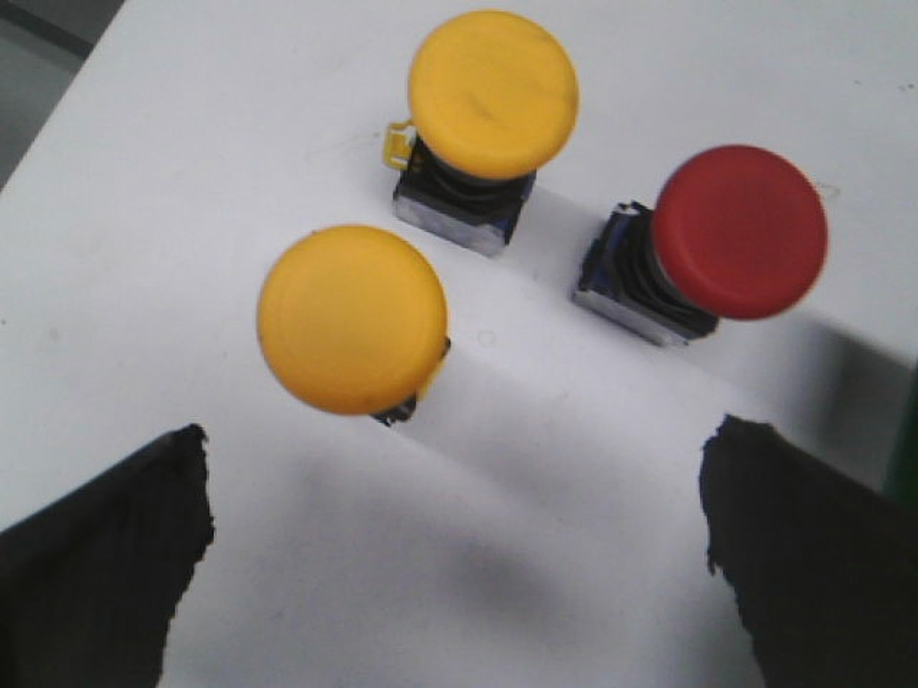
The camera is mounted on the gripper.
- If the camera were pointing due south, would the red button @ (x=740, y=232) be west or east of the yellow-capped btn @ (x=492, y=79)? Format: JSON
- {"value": "west"}
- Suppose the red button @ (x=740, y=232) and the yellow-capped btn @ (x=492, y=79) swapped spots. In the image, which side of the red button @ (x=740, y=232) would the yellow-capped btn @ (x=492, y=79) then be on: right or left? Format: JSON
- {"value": "right"}
